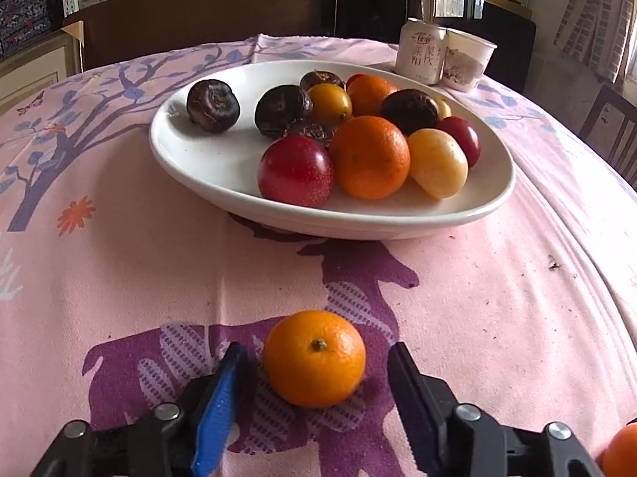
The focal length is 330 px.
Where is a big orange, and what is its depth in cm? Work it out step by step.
Location: (313, 355)
Edges: (262, 359), (365, 359)
Apparent span = 365 - 262 = 103 px
Actual span ~ 3.4 cm
Distance from the camera = focal length * actual span / apparent span = 330 * 3.4 / 103 = 10.9 cm
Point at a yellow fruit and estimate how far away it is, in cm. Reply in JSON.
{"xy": [439, 162], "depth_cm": 16.2}
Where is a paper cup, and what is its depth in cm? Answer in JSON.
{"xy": [468, 53], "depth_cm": 32.3}
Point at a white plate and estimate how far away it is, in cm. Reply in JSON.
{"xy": [216, 167], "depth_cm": 19.3}
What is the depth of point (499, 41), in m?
0.96
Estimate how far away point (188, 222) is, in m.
0.17
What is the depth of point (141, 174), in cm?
19.4
